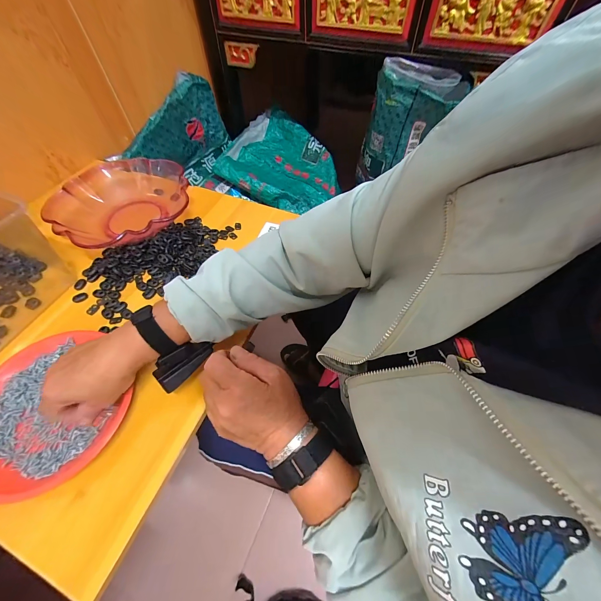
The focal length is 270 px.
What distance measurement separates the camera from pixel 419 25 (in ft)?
2.035

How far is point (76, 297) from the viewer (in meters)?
0.445

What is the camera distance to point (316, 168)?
3.388 ft

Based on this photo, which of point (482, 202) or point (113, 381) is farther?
point (113, 381)

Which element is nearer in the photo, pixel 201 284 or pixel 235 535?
pixel 201 284

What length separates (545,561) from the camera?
0.114 metres

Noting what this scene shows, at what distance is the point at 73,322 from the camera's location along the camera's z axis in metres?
0.419

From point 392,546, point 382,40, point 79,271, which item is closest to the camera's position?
point 392,546

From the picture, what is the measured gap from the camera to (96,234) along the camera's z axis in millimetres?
506

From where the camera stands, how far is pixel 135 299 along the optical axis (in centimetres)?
44.3

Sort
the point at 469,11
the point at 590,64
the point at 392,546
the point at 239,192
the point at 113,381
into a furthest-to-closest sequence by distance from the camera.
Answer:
the point at 239,192
the point at 469,11
the point at 113,381
the point at 392,546
the point at 590,64

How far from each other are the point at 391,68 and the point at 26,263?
89.1 centimetres

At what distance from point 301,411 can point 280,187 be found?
0.869 meters

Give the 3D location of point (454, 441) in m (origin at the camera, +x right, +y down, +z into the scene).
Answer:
(0.095, 0.087, 0.165)

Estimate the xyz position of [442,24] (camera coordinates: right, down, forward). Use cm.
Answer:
(32.2, -62.3, 60.7)

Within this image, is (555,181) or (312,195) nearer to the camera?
(555,181)

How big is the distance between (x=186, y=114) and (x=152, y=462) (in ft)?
3.045

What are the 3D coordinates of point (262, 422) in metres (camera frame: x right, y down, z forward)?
(-0.036, 0.114, 0.251)

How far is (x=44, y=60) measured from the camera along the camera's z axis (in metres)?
0.525

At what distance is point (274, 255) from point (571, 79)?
24.4 centimetres

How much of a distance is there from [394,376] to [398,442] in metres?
0.047

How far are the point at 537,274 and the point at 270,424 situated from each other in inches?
9.06

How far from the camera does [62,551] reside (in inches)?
10.77
